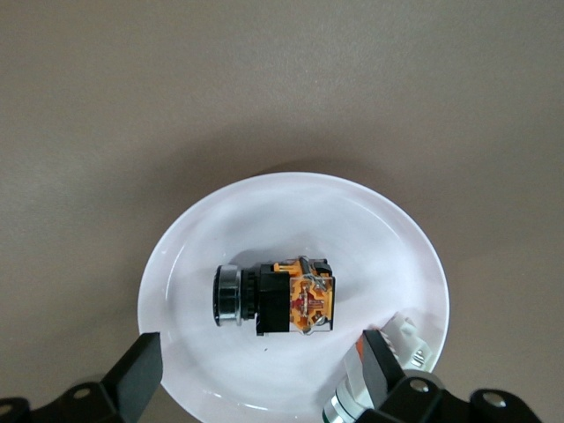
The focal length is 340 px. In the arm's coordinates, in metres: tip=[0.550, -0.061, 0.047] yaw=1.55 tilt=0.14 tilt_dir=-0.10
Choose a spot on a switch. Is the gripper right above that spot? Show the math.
Switch: at (275, 297)
Spot straight below the gripper: (264, 308)
Error right in the image ≈ 0.007 m
Error up in the image ≈ 0.007 m
Image right, in the arm's axes = (cos(yaw), sin(yaw)) = (cos(1.55), sin(1.55)) = (0.021, 1.000)
Image up, in the arm's axes = (-sin(yaw), cos(yaw)) = (-1.000, 0.021)
Move = error right · image right + error up · image up = 0.007 · (0.021, 1.000) + 0.007 · (-1.000, 0.021) = (-0.007, 0.007) m
New position = tip + move = (0.550, -0.061) + (-0.007, 0.007) = (0.543, -0.054) m
Distance to move = √((-0.007)² + 0.007²) = 0.010 m
Lined up (within 0.02 m)? 0.010 < 0.02, so yes
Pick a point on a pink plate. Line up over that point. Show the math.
Pink plate: at (292, 208)
Spot straight below the gripper: (264, 308)
Error right in the image ≈ 0.016 m
Error up in the image ≈ 0.050 m
Image right, in the arm's axes = (cos(yaw), sin(yaw)) = (cos(1.55), sin(1.55)) = (0.021, 1.000)
Image up, in the arm's axes = (-sin(yaw), cos(yaw)) = (-1.000, 0.021)
Move = error right · image right + error up · image up = 0.016 · (0.021, 1.000) + 0.050 · (-1.000, 0.021) = (-0.050, 0.017) m
New position = tip + move = (0.550, -0.061) + (-0.050, 0.017) = (0.500, -0.044) m
Distance to move = √((-0.050)² + 0.017²) = 0.053 m
Lined up already (within 0.02 m)? 0.053 ≥ 0.02, so no
